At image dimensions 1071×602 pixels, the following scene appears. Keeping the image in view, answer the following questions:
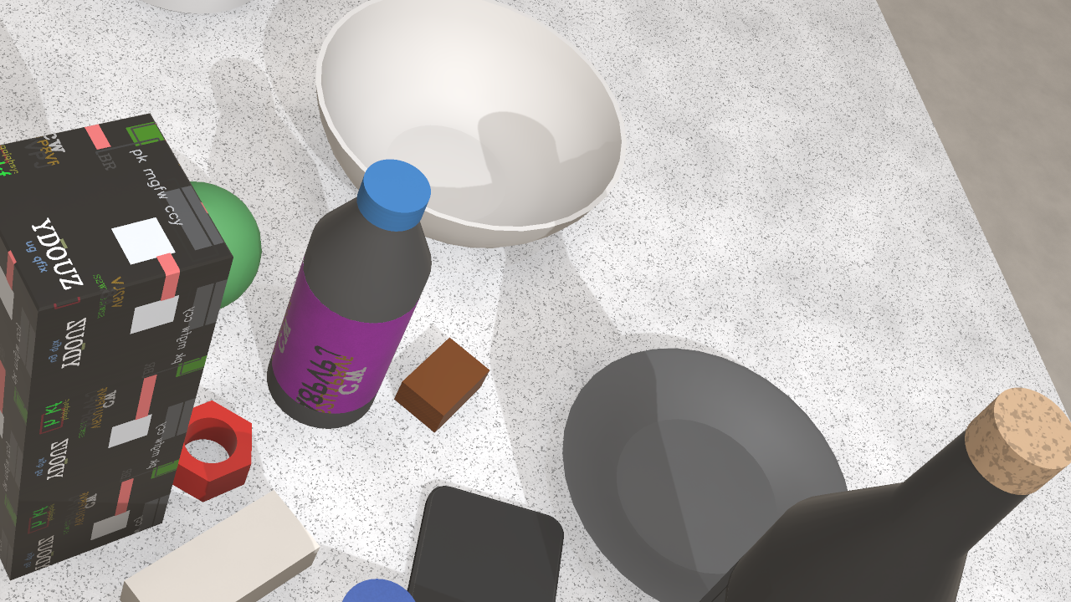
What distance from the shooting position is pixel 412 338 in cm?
77.9

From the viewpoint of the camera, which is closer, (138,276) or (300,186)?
(138,276)

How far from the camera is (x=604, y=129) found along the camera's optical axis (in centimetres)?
84.9

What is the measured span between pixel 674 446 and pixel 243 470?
239 mm

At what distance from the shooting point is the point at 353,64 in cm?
83.6

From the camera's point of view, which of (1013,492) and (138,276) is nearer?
(1013,492)

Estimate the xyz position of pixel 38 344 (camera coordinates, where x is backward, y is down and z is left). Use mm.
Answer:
(-492, 15, 169)

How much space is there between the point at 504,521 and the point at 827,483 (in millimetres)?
189

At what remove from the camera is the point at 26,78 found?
79.8 centimetres

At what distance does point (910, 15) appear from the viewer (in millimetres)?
2430

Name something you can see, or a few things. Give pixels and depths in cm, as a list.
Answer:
- plate (687, 466): 78.3 cm
- bowl (472, 115): 88.4 cm

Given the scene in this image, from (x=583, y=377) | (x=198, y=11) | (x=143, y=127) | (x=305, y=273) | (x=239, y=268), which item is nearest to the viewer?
(x=143, y=127)

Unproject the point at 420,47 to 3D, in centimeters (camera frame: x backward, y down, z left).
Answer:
(-86.8, -15.2, 6.9)

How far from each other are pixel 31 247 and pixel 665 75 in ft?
1.864

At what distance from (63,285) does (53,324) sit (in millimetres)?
14

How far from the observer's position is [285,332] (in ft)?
2.283

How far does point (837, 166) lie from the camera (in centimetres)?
97.9

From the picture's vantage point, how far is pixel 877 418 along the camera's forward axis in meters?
0.855
